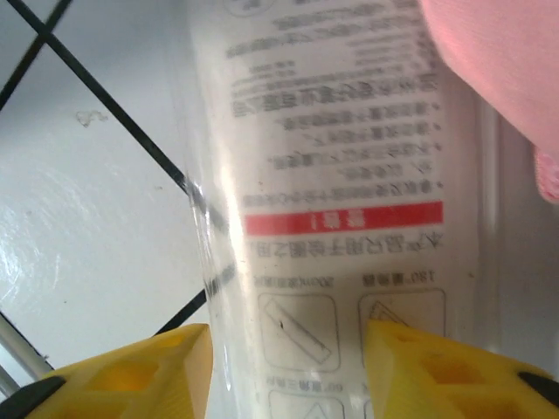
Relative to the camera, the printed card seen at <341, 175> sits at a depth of 8.2 cm.
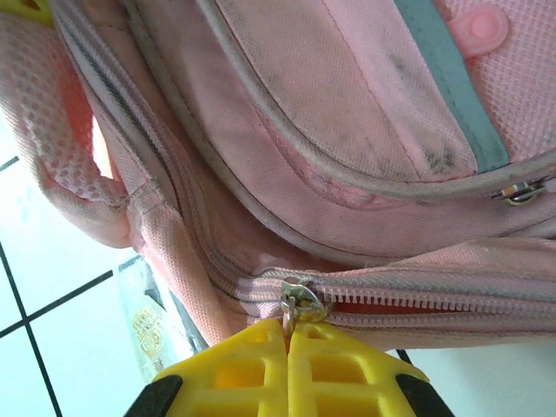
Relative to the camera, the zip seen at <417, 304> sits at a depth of 8.4 cm.
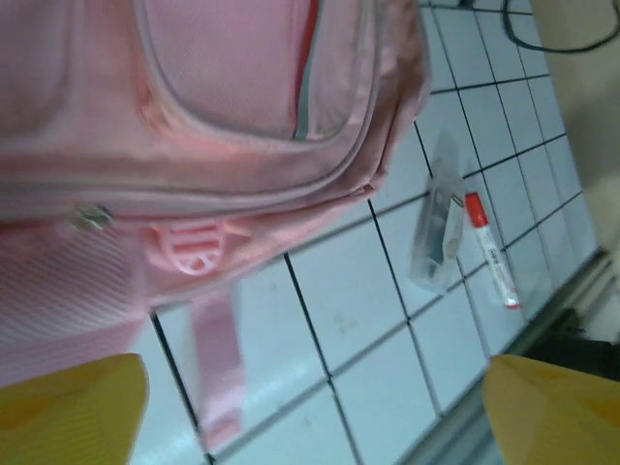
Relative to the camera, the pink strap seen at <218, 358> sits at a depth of 24.1 cm.
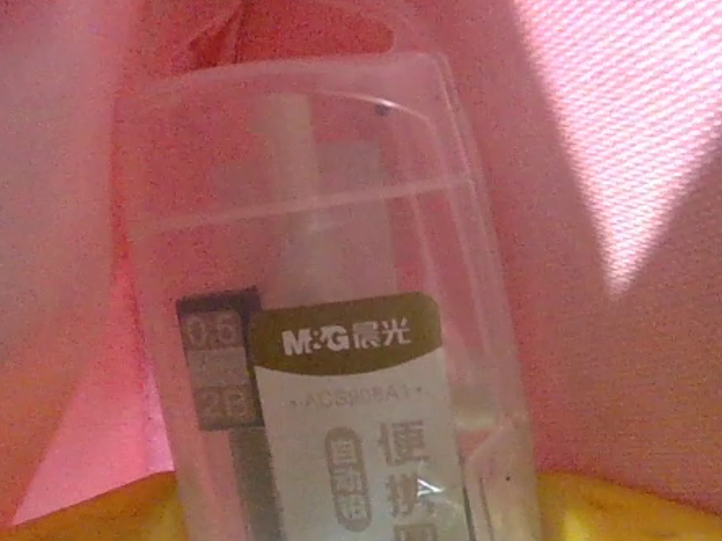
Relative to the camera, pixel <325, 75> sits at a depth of 8.2 cm.
